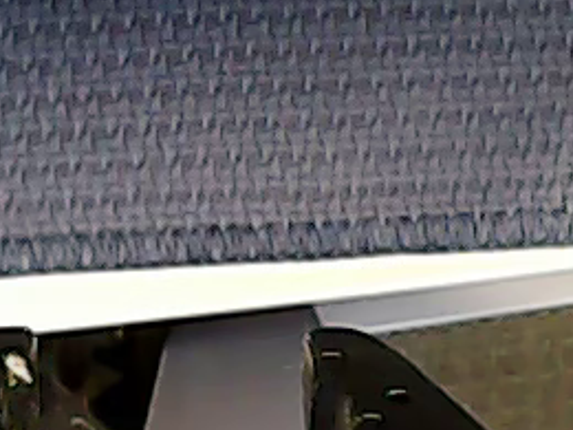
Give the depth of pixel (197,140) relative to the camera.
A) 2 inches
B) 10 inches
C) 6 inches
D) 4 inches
B

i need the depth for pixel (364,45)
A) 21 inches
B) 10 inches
B

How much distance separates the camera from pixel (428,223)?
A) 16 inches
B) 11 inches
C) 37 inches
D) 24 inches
B

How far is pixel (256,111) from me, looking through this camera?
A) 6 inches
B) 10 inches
B

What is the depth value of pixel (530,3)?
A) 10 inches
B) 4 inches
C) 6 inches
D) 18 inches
A

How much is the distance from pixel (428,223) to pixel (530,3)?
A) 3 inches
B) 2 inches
B

